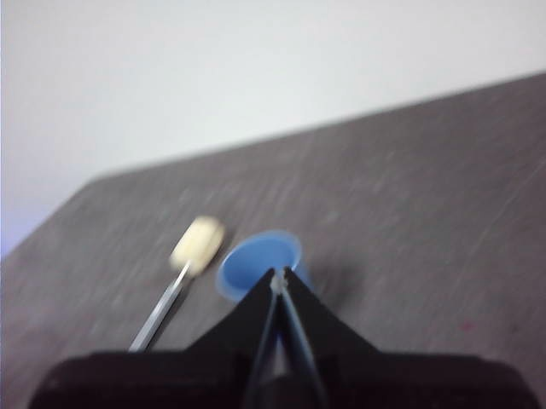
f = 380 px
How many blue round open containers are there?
Just one
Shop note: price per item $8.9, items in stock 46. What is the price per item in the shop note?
$8.9 per item
Tool tip moves 4 inches along its heading. Still short of the cup at 258,263 afterwards? Yes or no?
yes
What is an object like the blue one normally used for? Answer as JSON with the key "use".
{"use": "holding food or drink"}
Left/right offset of the cup at 258,263 with respect to the end effector?
0.9 inches left
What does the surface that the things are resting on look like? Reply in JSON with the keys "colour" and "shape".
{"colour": "dark grey-brown", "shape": "flat"}
In the direction the gripper is pointing, how far off is the brush at 184,271?
around 14.1 inches
